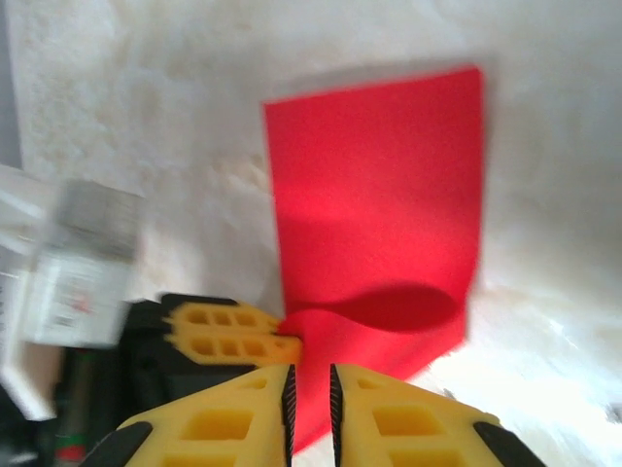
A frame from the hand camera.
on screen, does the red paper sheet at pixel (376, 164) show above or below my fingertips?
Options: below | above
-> above
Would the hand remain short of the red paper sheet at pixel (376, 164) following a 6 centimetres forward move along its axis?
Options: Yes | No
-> Yes
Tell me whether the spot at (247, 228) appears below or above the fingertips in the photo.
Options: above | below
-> above
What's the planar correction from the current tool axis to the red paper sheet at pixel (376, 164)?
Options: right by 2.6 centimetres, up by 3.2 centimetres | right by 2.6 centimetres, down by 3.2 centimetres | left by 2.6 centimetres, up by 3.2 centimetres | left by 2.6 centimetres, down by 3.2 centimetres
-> right by 2.6 centimetres, up by 3.2 centimetres
